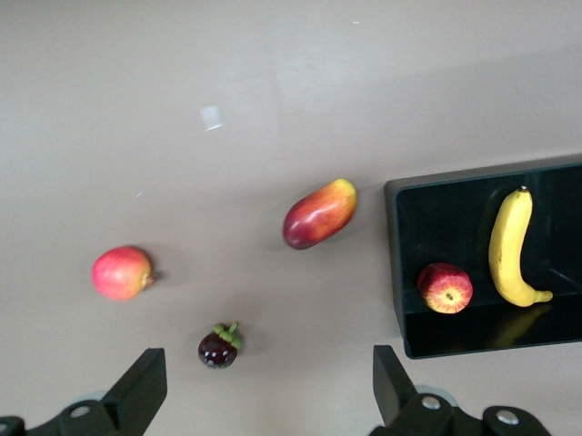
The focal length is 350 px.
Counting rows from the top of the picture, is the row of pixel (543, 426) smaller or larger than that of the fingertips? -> The row number is larger for pixel (543, 426).
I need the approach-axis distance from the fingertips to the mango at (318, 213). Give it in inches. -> 12.3 in forward.
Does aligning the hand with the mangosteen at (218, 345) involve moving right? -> No.
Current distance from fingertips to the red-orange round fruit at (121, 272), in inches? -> 16.0 in, roughly.
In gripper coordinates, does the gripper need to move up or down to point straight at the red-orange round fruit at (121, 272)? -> Move the gripper down.
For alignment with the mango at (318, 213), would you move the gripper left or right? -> Right, I think.
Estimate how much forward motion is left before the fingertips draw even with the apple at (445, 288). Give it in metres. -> 0.320 m from the fingertips.
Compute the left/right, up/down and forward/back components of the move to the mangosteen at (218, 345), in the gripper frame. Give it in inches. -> Move the gripper 4.2 in left, 6.4 in down and 14.4 in forward.
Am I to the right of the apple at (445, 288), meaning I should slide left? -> No.
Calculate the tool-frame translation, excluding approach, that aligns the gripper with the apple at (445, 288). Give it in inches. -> In the gripper's own frame, pointing the fingers straight at the apple at (445, 288) calls for a shift of 8.7 in right and 2.3 in down.
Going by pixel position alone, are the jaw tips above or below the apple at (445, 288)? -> The jaw tips appear below the apple at (445, 288) in the shot.
